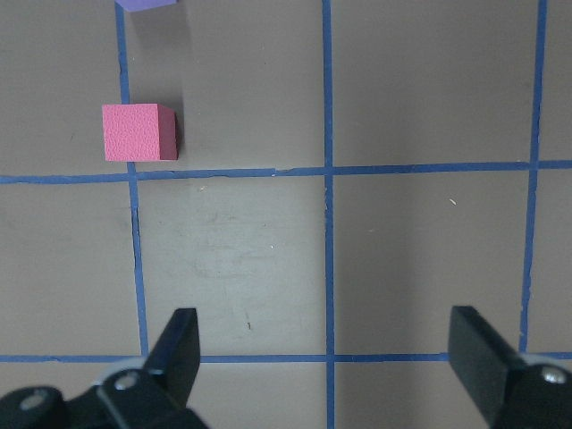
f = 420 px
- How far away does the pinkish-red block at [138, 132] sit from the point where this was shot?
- Around 17.5 inches.
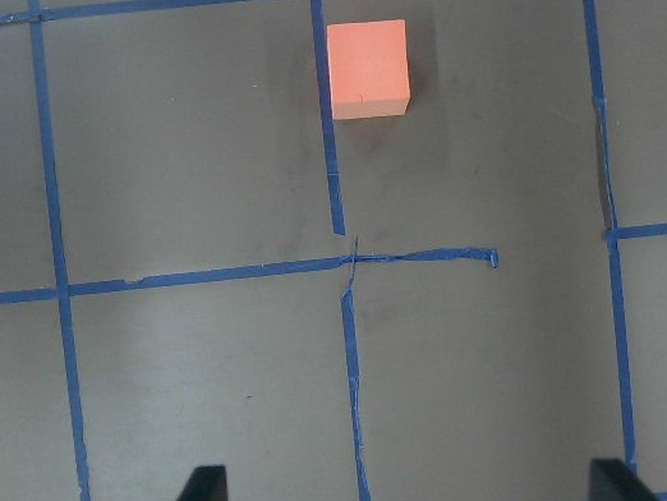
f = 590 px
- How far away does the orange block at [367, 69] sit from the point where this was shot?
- Around 18.1 inches.
